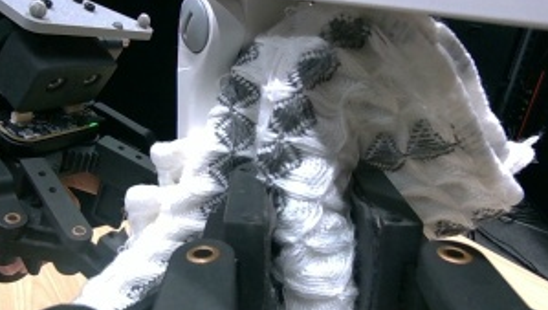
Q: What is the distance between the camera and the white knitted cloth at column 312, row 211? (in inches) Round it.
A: 3 inches
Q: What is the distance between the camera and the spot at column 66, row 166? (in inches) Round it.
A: 8 inches
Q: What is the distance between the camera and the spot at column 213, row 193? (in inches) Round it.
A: 3 inches
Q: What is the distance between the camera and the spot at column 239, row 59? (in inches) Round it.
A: 4 inches
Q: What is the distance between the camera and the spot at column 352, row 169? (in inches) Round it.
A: 3 inches
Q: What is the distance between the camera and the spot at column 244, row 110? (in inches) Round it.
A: 3 inches
